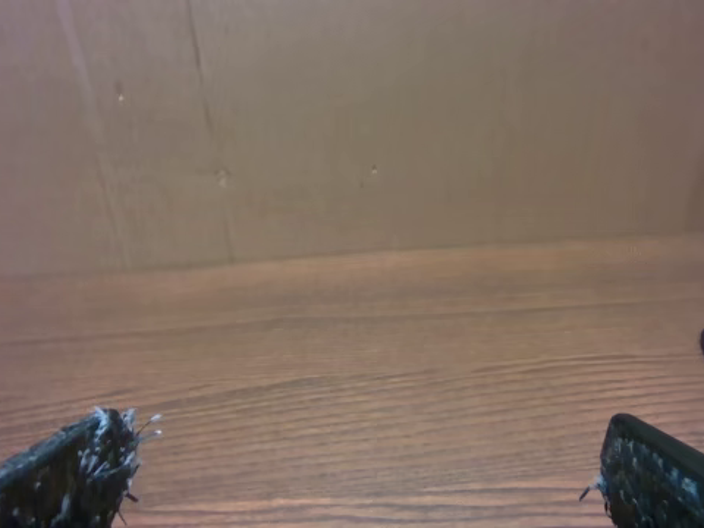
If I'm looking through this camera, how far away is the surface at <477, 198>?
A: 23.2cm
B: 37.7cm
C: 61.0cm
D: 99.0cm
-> C
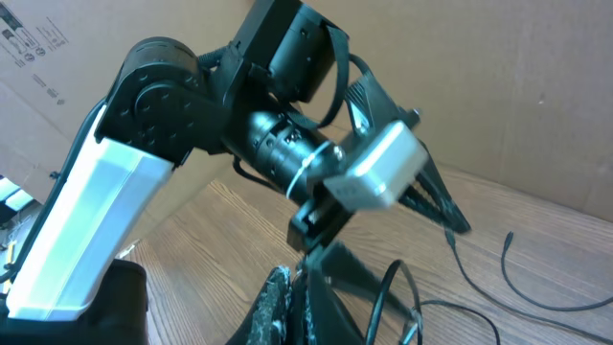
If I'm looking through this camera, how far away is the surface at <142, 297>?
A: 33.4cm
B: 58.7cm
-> A
